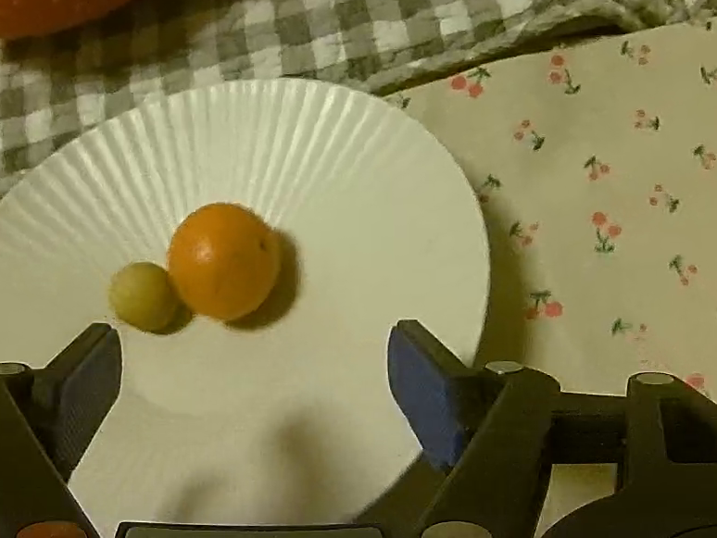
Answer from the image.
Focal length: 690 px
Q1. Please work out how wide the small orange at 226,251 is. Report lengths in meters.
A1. I'd estimate 0.04m.

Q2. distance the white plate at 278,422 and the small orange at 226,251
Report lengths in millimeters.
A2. Estimated: 62mm.

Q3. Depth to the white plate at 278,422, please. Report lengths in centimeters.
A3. Its depth is about 21cm.

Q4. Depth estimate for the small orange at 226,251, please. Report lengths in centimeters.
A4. It's about 24cm away.

